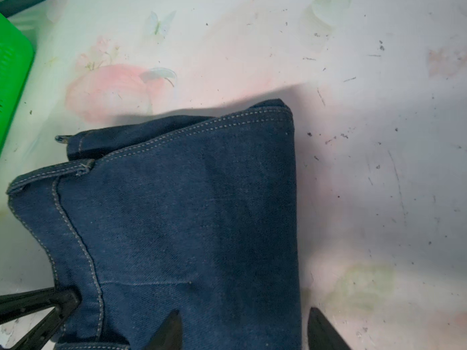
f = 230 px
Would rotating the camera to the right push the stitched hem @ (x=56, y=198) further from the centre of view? yes
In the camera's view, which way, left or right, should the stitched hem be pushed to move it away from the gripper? left
